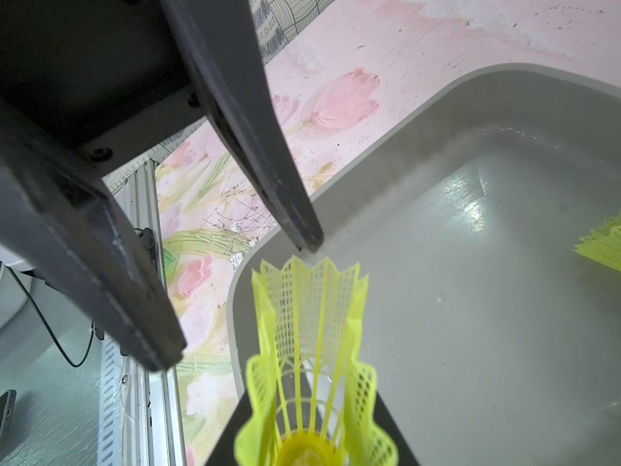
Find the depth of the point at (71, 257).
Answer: about 61 mm
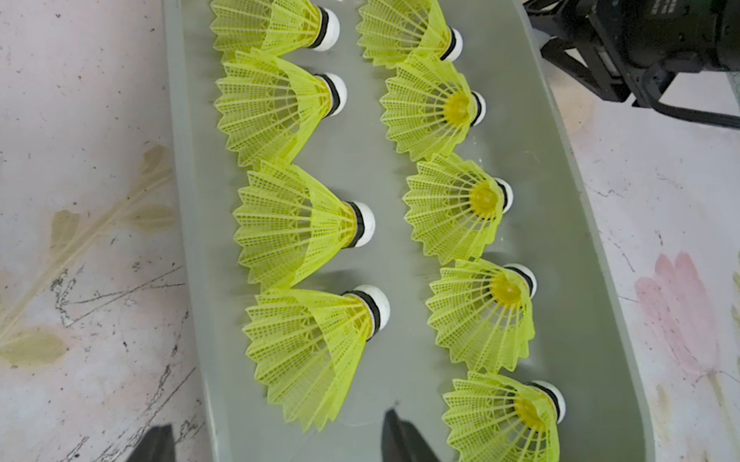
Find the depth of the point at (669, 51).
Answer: about 325 mm
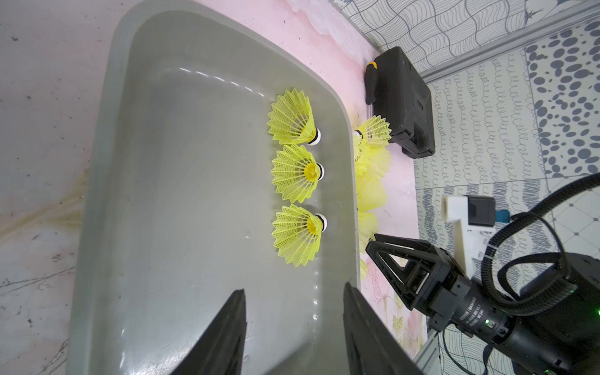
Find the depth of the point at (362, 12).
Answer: about 468 mm
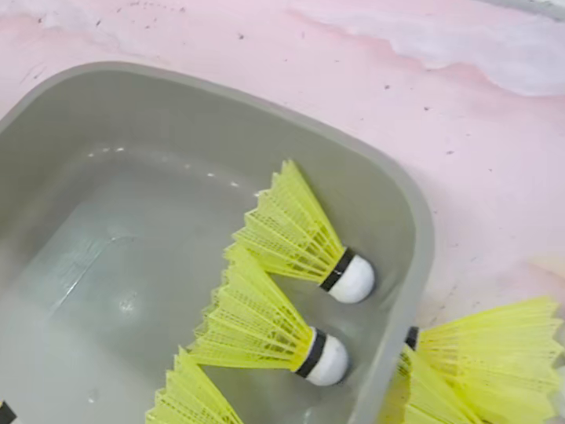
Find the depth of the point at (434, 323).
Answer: about 322 mm
